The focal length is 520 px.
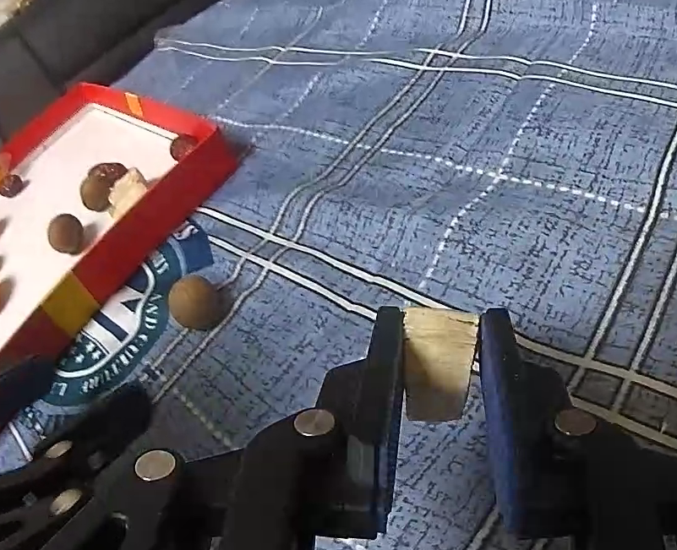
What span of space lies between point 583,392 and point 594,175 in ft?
0.318

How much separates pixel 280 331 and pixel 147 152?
208mm

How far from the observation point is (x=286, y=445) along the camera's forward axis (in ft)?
0.254

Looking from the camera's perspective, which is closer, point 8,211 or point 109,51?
point 8,211

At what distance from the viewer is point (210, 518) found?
0.239 feet

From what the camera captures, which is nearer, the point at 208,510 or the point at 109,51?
the point at 208,510

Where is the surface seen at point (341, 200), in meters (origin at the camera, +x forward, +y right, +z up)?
(0.238, 0.001, 0.034)

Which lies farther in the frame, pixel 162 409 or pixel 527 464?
pixel 162 409

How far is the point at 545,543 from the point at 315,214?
0.169 meters

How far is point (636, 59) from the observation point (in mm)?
224

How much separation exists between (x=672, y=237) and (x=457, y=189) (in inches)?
3.71

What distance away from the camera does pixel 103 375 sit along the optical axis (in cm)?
23.7

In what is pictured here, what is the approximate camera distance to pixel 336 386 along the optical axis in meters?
0.092

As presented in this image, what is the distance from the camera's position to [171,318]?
0.241m

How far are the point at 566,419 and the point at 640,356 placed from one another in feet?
0.291

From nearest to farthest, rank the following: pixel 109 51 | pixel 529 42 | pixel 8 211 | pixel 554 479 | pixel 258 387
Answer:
pixel 554 479 < pixel 258 387 < pixel 529 42 < pixel 8 211 < pixel 109 51

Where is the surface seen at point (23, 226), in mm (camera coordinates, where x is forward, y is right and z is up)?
(349, -247, 27)

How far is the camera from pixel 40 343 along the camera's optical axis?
0.795ft

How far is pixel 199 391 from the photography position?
20.7 cm

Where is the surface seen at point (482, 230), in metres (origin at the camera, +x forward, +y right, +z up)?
(0.198, 0.056, 0.017)

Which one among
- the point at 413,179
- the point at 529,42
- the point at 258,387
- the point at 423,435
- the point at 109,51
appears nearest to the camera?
the point at 423,435

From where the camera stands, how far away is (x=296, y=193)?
0.834 feet

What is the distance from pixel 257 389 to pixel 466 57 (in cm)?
21.8
